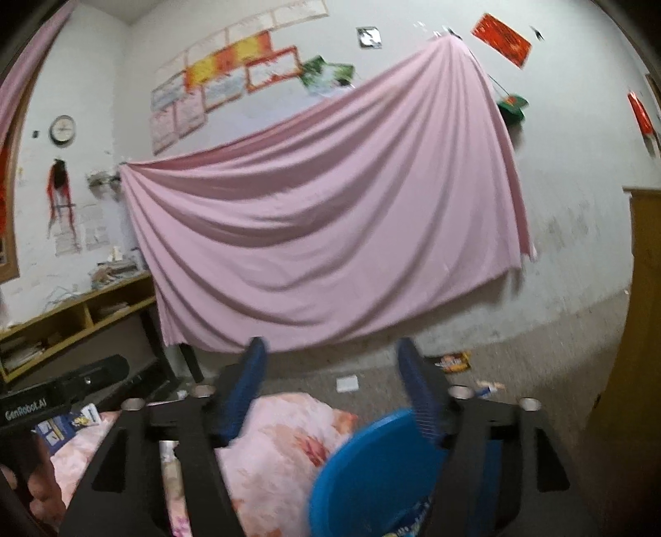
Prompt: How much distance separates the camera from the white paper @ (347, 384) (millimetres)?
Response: 1067 millimetres

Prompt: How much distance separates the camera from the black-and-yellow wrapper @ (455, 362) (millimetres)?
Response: 994 millimetres

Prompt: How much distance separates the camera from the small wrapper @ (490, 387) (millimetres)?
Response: 769 millimetres

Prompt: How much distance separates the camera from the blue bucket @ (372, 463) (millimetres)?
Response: 269 millimetres

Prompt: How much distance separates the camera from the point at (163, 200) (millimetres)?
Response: 1030 millimetres

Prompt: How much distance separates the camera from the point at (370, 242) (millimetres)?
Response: 969 millimetres

